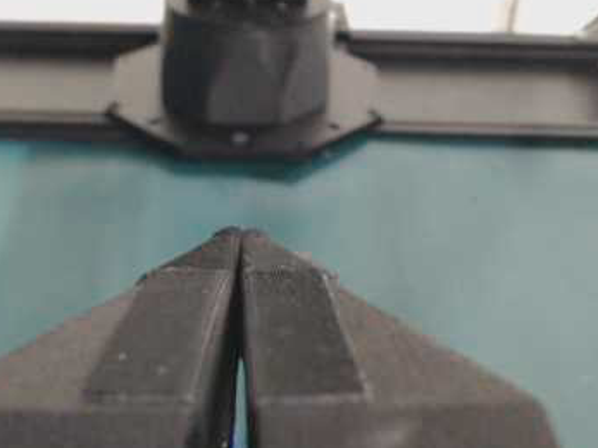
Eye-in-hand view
between the point at (390, 199) and the point at (459, 298) which is further from camera -> The point at (390, 199)
Let me know the depth of the point at (557, 181). -> 31.5 in
The point at (500, 16) and the point at (390, 199): distance? -> 36.8 in
How long would a straight line from the point at (557, 181) to the point at (459, 298) be? -> 7.1 in
The point at (66, 68) to the point at (355, 104), how far? -> 10.3 in
So how far away from us is the point at (355, 104) in this picture? -> 34.3 in
